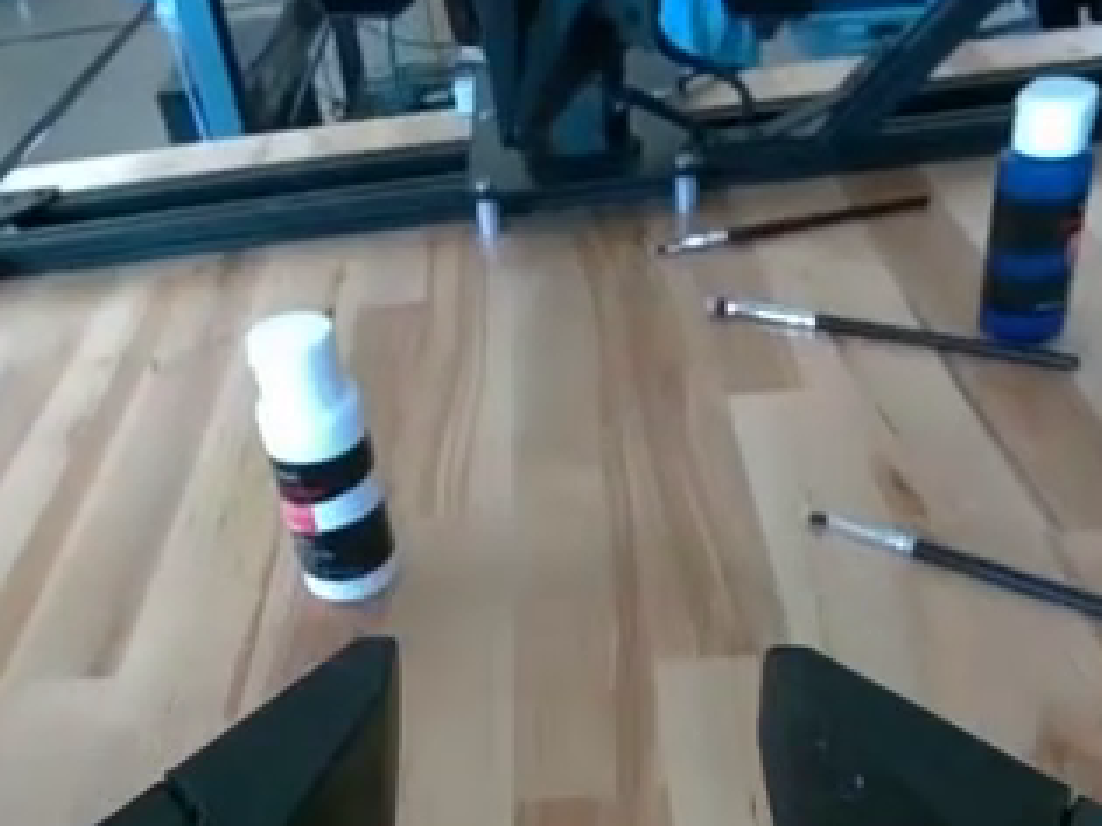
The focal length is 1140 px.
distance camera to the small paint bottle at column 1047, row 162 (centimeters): 42.1
